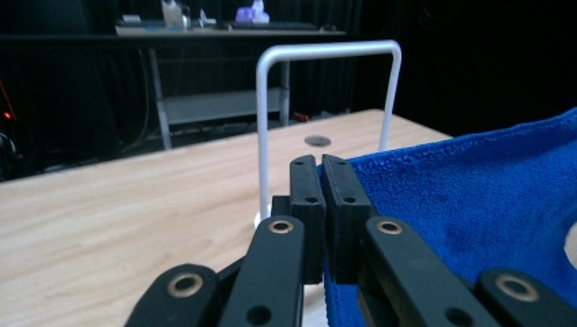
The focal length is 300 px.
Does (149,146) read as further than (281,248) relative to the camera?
Yes

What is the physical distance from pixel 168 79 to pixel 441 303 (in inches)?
79.97

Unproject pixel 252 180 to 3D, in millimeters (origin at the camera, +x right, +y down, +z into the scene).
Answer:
(-52, 23, 420)

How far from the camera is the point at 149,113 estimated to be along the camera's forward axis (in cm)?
187.3

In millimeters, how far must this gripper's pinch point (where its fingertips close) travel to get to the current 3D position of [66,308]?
254

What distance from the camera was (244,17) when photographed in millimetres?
1472

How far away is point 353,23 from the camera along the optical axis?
241.5 centimetres

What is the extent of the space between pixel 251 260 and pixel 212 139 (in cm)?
205.0

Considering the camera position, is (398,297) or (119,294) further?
(119,294)

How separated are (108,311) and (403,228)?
0.866ft

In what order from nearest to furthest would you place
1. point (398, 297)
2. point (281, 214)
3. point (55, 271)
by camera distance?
1. point (398, 297)
2. point (281, 214)
3. point (55, 271)

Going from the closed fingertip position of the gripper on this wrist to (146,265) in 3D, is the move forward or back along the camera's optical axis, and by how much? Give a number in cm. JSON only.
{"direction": "forward", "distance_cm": 16.6}

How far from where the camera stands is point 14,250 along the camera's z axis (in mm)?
291

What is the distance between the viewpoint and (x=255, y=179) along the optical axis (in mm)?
423

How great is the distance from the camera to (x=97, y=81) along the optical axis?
4.237 ft

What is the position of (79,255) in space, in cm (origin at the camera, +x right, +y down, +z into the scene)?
(-20.5, 9.0, 28.7)

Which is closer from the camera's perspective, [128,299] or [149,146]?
[128,299]

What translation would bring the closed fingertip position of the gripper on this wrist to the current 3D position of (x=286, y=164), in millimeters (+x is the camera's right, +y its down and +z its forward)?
(-13, -7, 350)

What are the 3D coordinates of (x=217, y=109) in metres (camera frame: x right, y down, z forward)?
(-0.426, -0.322, 1.751)

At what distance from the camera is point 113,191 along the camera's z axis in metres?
0.384

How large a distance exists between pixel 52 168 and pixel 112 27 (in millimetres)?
837

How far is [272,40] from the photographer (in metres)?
1.163

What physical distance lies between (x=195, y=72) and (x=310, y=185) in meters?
2.022

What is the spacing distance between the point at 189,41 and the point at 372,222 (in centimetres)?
109.5

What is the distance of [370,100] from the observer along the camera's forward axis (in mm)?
1563

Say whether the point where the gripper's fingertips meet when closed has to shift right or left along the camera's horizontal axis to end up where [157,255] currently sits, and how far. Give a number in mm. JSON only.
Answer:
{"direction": "left", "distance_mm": 140}

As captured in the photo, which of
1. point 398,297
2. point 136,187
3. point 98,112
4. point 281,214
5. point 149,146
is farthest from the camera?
point 149,146
